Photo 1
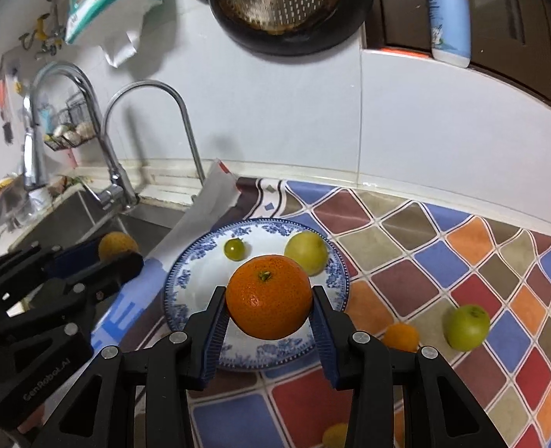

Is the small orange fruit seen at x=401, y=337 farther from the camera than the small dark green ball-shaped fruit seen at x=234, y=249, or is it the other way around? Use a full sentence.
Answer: Between the small orange fruit seen at x=401, y=337 and the small dark green ball-shaped fruit seen at x=234, y=249, the object deeper in the scene is the small dark green ball-shaped fruit.
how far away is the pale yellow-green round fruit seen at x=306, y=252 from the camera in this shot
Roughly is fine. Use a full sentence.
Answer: The camera's distance to the pale yellow-green round fruit seen at x=306, y=252 comes out to 257mm.
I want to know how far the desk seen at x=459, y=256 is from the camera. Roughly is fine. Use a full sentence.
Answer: In this image, the depth of the desk seen at x=459, y=256 is roughly 269mm.
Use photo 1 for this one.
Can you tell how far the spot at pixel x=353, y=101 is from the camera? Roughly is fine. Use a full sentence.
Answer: The distance between the lens and the spot at pixel x=353, y=101 is 282mm.
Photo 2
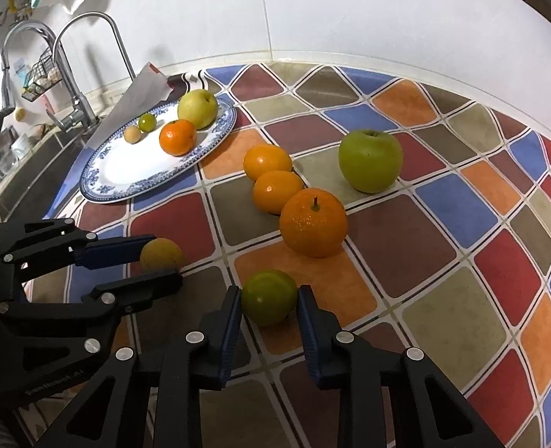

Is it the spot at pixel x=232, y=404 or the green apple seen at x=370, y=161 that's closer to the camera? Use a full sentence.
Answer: Checking the spot at pixel x=232, y=404 against the green apple seen at x=370, y=161, the one with less depth is the spot at pixel x=232, y=404.
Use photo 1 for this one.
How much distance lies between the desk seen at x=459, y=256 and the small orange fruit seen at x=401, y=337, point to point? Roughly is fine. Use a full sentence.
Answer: The 3D distance between the desk seen at x=459, y=256 and the small orange fruit seen at x=401, y=337 comes to 187mm.
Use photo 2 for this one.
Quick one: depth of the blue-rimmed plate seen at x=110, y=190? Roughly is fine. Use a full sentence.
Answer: The photo places the blue-rimmed plate seen at x=110, y=190 at a depth of 205mm.
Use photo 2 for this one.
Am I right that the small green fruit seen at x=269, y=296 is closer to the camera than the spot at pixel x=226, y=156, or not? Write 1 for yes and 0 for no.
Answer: 1
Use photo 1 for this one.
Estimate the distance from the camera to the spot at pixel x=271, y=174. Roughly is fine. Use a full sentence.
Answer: The camera sees the spot at pixel x=271, y=174 at a depth of 398mm.
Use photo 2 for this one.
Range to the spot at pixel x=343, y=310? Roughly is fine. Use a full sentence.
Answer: Along the camera's viewing axis, the spot at pixel x=343, y=310 is 125mm out.
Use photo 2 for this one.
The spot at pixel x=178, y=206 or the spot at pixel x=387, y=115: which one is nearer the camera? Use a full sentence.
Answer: Comparing how far the spot at pixel x=178, y=206 and the spot at pixel x=387, y=115 are from the camera, the nearer is the spot at pixel x=178, y=206.
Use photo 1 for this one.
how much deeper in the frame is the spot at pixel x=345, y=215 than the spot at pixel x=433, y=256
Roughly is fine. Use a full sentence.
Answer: Compared with the spot at pixel x=433, y=256, the spot at pixel x=345, y=215 is farther from the lens by 76mm.
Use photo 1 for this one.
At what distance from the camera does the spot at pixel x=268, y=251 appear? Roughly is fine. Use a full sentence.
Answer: Measured from the camera, the spot at pixel x=268, y=251 is 314mm away.
